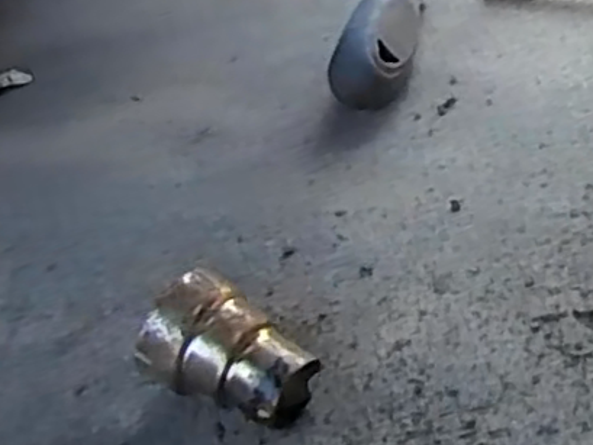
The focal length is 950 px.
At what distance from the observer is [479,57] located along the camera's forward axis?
1.310ft

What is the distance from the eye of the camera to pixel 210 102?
0.406 metres

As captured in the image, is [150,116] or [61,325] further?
[150,116]

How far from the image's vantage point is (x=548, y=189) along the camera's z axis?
332mm

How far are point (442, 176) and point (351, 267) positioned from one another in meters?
0.053

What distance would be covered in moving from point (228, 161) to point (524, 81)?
12.4 cm

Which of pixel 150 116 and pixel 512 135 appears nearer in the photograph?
pixel 512 135

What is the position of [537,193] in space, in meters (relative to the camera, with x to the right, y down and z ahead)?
(0.086, -0.010, 0.332)

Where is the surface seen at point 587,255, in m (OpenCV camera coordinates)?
(0.096, 0.011, 0.306)

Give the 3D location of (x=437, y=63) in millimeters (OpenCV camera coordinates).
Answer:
(60, -68, 400)

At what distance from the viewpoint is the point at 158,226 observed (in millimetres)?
352

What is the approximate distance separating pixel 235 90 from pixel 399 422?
0.614 ft

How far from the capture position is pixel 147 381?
0.301 meters

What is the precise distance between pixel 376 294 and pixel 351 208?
0.046 meters

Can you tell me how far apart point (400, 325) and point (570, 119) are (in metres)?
0.119

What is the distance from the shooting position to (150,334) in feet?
0.899

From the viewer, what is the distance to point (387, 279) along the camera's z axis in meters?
0.315

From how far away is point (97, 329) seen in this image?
321 millimetres

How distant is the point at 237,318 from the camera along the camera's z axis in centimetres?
27.6

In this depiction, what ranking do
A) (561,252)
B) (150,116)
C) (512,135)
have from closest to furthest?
1. (561,252)
2. (512,135)
3. (150,116)

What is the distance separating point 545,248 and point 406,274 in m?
0.047

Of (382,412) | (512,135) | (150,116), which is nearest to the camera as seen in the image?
(382,412)

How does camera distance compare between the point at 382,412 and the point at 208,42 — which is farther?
the point at 208,42
